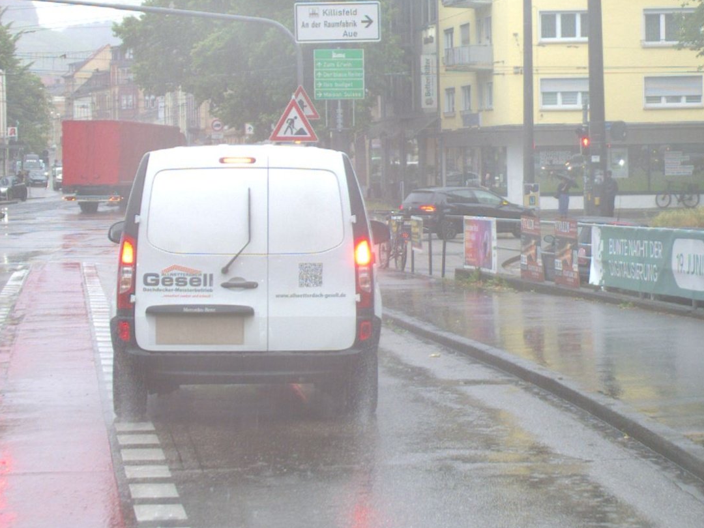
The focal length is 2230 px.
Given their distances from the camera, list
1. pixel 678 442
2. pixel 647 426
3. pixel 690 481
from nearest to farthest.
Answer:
pixel 690 481 < pixel 678 442 < pixel 647 426

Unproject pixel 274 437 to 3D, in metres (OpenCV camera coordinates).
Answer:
(-0.48, 1.07, 13.92)

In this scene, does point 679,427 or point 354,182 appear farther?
point 354,182

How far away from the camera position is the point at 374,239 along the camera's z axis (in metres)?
13.9

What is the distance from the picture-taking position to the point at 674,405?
14.3 metres

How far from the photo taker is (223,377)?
13.8 m

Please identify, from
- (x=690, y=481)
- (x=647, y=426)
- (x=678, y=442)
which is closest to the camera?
(x=690, y=481)

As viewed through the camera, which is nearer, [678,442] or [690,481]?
[690,481]

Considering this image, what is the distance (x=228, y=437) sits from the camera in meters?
13.8

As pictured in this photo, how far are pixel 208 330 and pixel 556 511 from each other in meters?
3.88

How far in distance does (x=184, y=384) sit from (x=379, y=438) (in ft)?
4.10

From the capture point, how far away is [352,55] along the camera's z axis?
4548cm

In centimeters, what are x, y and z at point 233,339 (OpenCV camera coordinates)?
(-74, 47, 1388)

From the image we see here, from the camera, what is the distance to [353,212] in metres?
13.9

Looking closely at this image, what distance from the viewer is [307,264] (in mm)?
13900

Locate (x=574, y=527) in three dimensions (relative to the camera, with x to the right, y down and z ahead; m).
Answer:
(0.99, 1.17, 9.98)

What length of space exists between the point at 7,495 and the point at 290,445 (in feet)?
10.1

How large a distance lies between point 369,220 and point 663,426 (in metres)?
2.24

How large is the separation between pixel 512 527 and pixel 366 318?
4.05 meters

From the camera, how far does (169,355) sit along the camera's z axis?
1388 centimetres

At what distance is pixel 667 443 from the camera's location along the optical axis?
41.9ft

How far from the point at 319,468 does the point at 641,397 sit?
2.41 m
